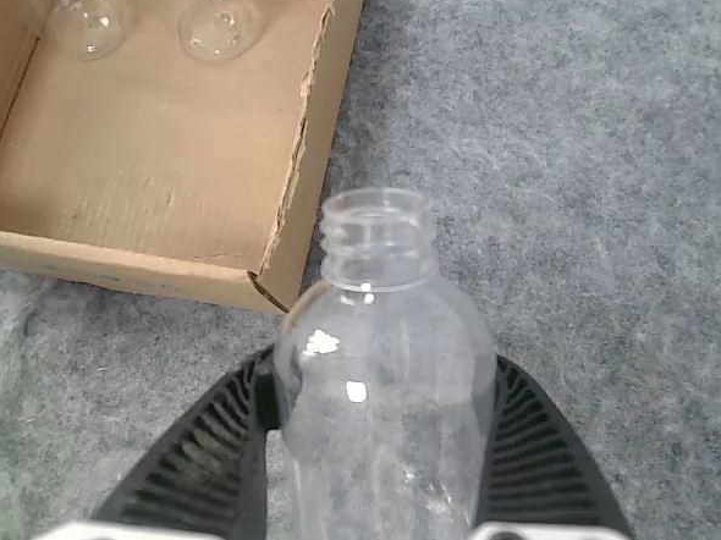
<question>Distance from the point at 220,528 to the point at 69,180 (centimeters)? Format: JSON</question>
<answer>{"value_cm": 21.5}</answer>
<question>Looking from the camera, how much further away is the point at 291,127 than the point at 220,528 (centimeters)? Format: JSON</question>
<answer>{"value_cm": 16.2}</answer>
<question>Taking depth into account, what's the distance between the point at 93,533 and the point at 171,66 (centimeters)? Format: JSON</question>
<answer>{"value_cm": 23.4}</answer>
<question>Checking: how far is the point at 174,386 from my camera right now (centimeters)? Format: JSON</question>
<answer>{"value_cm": 21.6}</answer>
<question>I need to know if the point at 69,180 is closer than 14 cm to the camera. Format: JSON</question>
<answer>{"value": false}</answer>
<question>depth of the point at 315,114
Use centimeters. Format: JSON</question>
<answer>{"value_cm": 19.7}</answer>
<question>How far from the point at 174,386 is the point at 291,127 (centimeters)? Format: JSON</question>
<answer>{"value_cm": 11.8}</answer>
